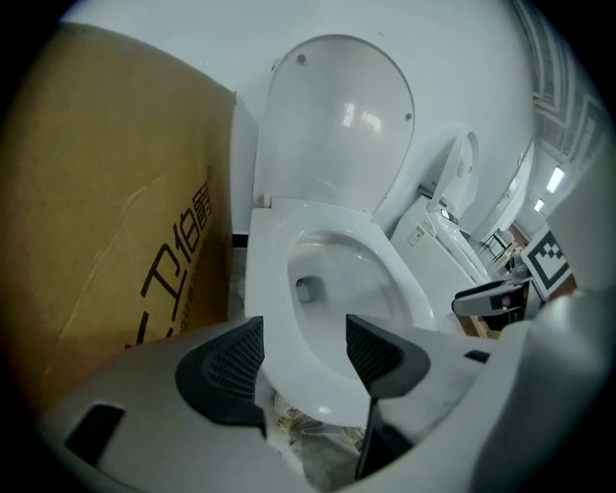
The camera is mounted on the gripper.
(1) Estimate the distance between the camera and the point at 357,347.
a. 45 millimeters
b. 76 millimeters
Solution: b. 76 millimeters
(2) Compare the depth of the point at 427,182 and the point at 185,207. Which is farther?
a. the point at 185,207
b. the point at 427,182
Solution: b. the point at 427,182
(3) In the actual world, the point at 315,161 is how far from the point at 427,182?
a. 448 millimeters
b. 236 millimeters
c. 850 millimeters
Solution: c. 850 millimeters
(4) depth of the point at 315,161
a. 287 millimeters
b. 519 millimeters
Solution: a. 287 millimeters
